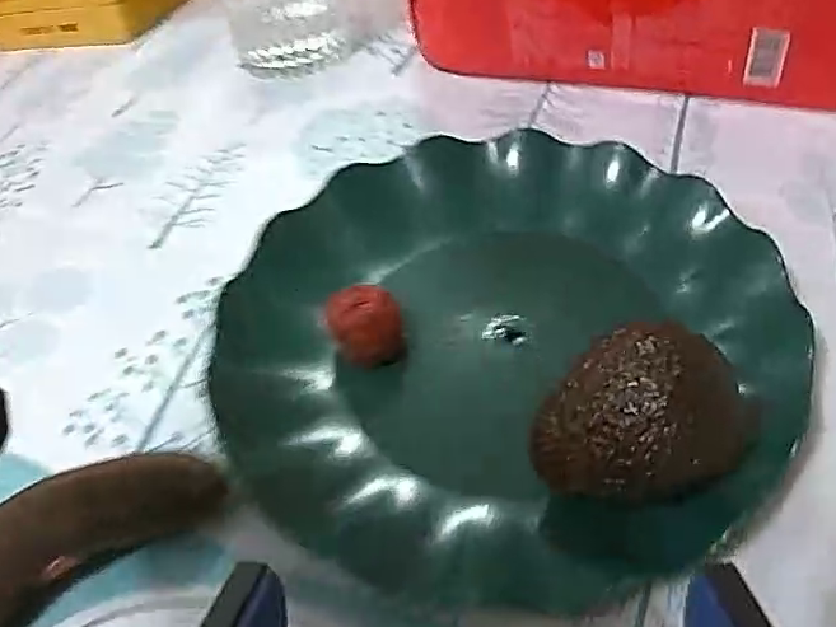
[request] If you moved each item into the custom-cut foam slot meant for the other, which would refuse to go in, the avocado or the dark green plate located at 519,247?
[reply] the dark green plate
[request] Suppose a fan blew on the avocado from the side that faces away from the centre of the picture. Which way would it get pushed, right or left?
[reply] left
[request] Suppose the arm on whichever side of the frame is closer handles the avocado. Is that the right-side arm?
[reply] yes
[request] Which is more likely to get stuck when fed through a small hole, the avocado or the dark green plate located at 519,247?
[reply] the dark green plate
